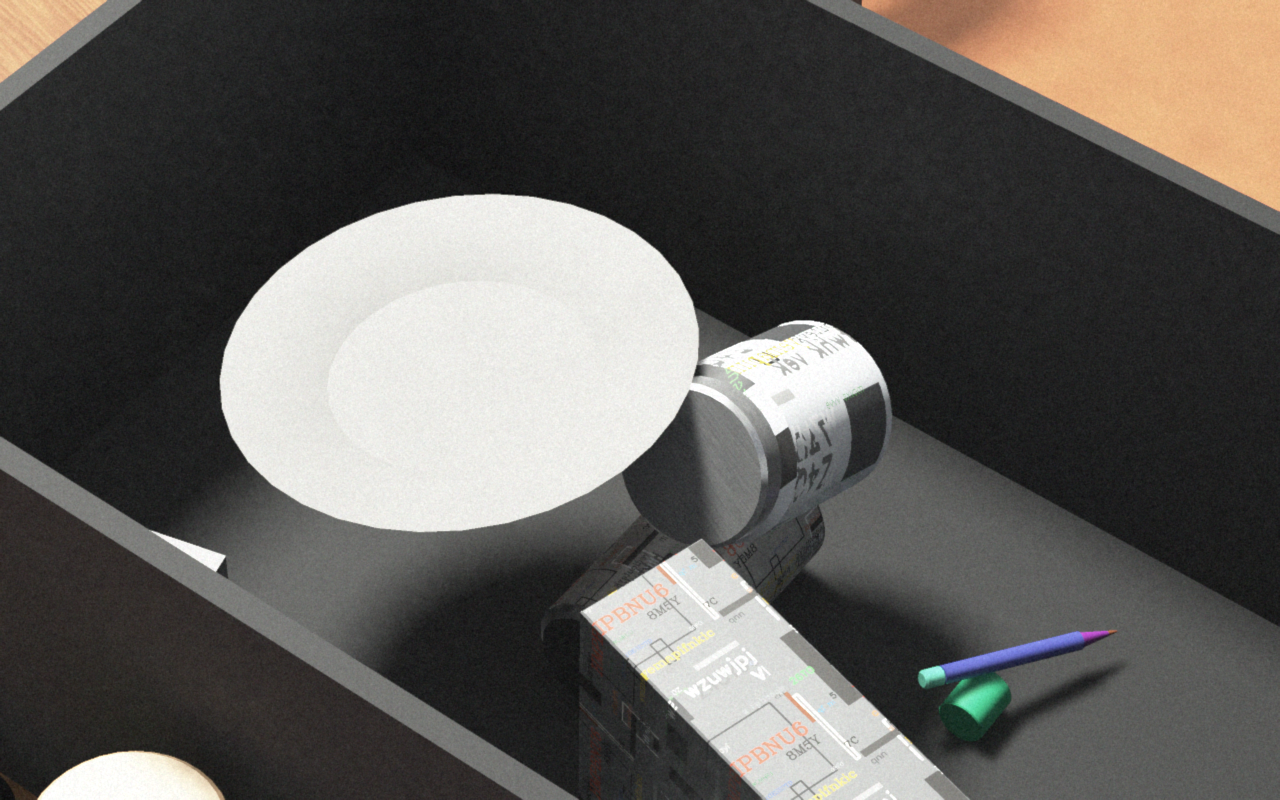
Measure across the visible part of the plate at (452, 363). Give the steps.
Actual span: about 19.1 cm
Endpoints: (222, 402), (696, 323)
Apparent span = sqrt((696 - 222)^2 + (402 - 323)^2) = 481 px
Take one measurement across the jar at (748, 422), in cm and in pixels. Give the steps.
Actual span: about 7.2 cm
Endpoints: (712, 355), (798, 514)
Apparent span = sqrt((798 - 712)^2 + (514 - 355)^2) = 181 px
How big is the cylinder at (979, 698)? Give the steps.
Actual span: about 3.1 cm
Endpoints: (951, 732), (999, 676)
Apparent span = sqrt((999 - 951)^2 + (732 - 676)^2) = 74 px
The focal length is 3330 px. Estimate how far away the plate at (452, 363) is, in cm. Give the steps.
Distance from the camera = focal length * actual span / apparent span = 3330 * 19.1 / 481 = 132.2 cm
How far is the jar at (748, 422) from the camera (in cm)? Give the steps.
Distance from the camera = focal length * actual span / apparent span = 3330 * 7.2 / 181 = 132.5 cm
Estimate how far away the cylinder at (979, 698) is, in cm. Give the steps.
Distance from the camera = focal length * actual span / apparent span = 3330 * 3.1 / 74 = 139.5 cm
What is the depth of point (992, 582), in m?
1.46
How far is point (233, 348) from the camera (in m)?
1.34
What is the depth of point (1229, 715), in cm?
141.3
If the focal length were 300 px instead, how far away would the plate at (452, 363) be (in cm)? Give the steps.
Distance from the camera = focal length * actual span / apparent span = 300 * 19.1 / 481 = 11.9 cm
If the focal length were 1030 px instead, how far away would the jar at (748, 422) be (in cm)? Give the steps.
Distance from the camera = focal length * actual span / apparent span = 1030 * 7.2 / 181 = 41.0 cm
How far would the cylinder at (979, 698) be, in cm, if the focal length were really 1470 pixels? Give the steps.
Distance from the camera = focal length * actual span / apparent span = 1470 * 3.1 / 74 = 61.6 cm
